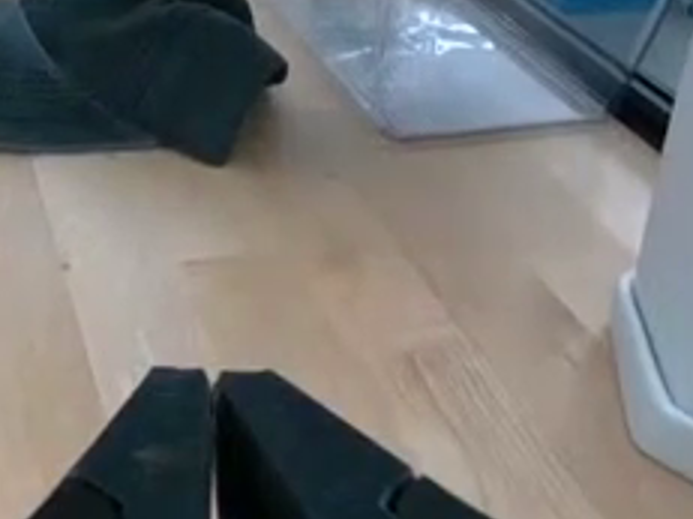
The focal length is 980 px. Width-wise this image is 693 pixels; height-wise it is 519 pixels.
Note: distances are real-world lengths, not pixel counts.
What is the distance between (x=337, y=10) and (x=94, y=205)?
0.595 ft

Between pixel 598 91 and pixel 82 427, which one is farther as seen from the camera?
pixel 598 91

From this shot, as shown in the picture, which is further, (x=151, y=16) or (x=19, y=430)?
(x=151, y=16)

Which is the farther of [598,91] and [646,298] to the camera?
[598,91]

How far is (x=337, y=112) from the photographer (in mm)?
501

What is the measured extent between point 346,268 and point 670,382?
120 mm

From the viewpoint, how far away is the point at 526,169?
0.479 meters

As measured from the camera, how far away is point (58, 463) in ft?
0.968

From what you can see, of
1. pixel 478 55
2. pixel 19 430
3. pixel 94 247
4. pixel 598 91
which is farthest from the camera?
pixel 598 91

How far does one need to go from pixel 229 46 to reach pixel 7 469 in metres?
0.227

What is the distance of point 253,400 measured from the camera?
94mm

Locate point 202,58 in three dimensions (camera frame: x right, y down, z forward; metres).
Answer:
(-0.065, -0.091, 0.436)

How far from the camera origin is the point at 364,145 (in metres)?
0.477

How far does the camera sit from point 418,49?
1.496ft

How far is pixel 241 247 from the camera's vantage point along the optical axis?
39.9 centimetres

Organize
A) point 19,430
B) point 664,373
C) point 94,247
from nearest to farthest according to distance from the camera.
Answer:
point 19,430 → point 664,373 → point 94,247

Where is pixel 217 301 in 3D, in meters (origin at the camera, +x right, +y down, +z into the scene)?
(-0.050, 0.016, 0.369)

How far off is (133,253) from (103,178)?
5.7cm

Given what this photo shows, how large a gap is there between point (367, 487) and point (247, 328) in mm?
287

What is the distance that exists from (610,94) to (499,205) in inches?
4.29

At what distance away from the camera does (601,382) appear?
0.371m

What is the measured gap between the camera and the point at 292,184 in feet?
1.451

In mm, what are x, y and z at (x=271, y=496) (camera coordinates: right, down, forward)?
(-6, 19, 79)
